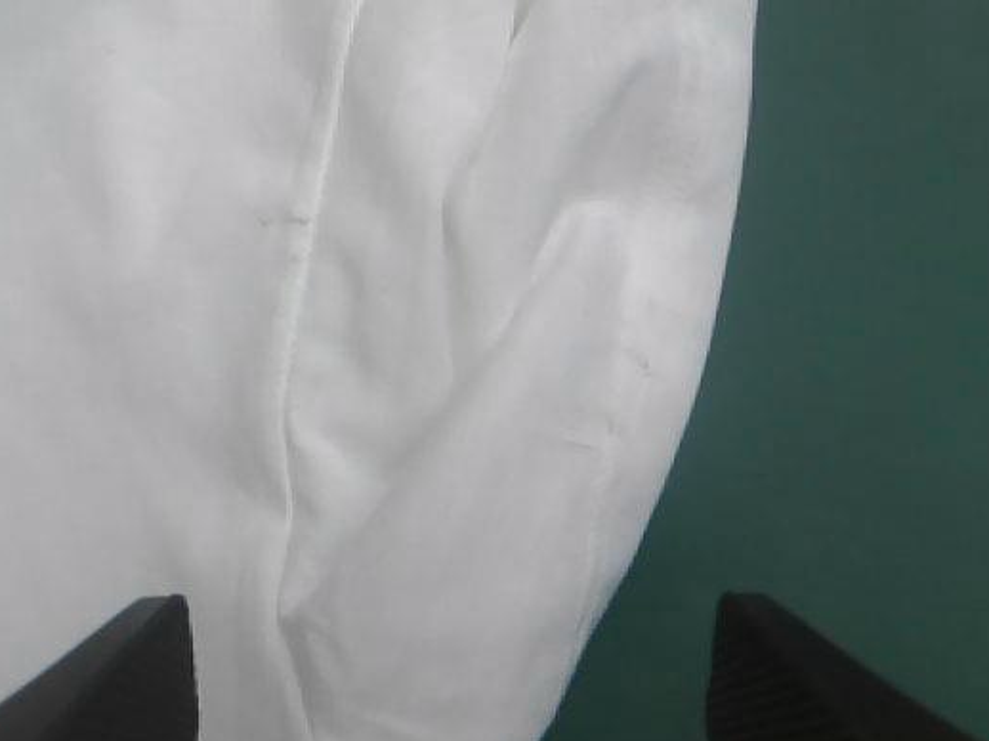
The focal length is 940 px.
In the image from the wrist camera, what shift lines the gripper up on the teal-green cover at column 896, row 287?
About 10.1 centimeters to the right and 2.5 centimeters up.
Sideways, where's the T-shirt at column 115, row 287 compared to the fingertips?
Around 7.5 centimeters to the left.
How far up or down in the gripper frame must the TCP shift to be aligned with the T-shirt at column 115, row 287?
You need 2.4 centimeters up.
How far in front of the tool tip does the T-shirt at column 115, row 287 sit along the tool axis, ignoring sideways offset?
About 11.0 centimeters, forward only.
